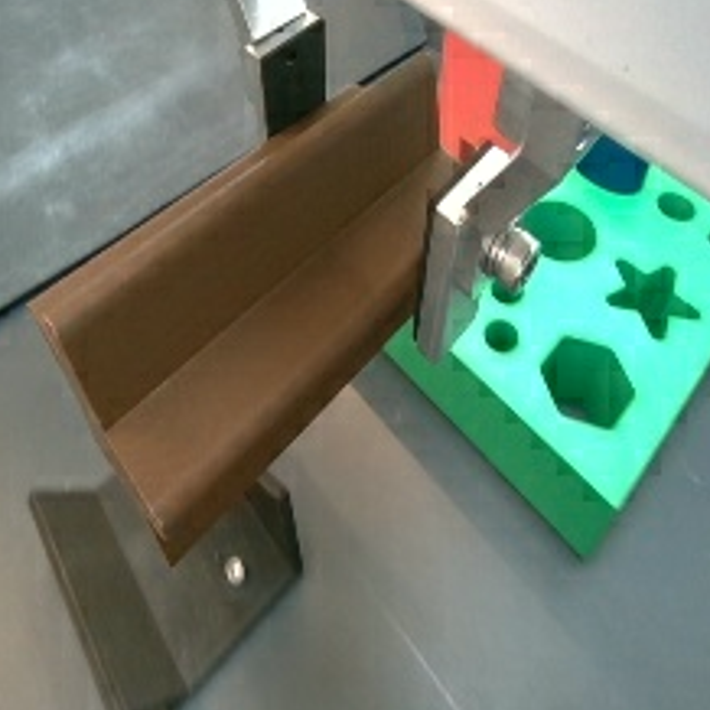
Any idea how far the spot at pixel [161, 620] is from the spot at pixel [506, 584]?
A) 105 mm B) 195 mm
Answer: B) 195 mm
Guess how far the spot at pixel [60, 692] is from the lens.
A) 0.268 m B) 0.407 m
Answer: A) 0.268 m
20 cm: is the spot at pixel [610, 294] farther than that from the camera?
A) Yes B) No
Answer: A) Yes
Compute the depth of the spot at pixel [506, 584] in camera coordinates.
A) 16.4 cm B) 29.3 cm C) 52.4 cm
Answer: B) 29.3 cm
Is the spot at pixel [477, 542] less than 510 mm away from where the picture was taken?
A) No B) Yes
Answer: B) Yes
